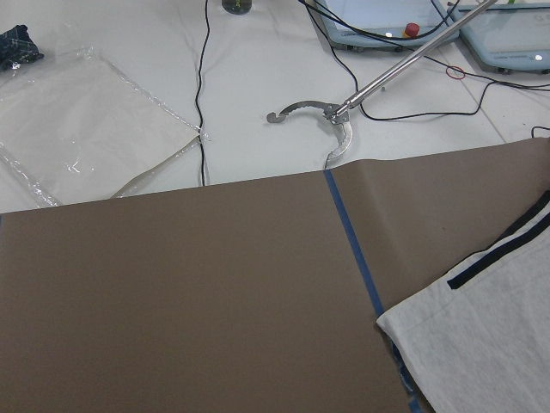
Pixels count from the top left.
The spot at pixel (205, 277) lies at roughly 0.440 m from the camera.
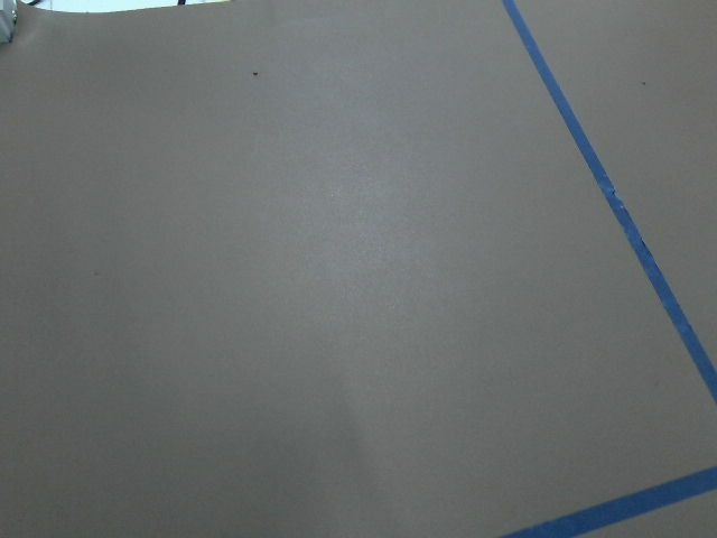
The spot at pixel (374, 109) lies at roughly 0.363 m from the camera.
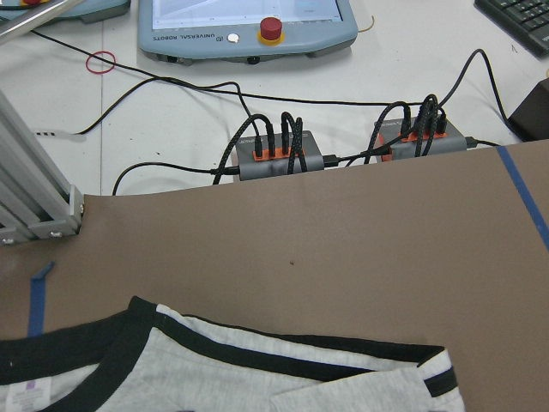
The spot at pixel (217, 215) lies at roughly 0.322 m from the camera.
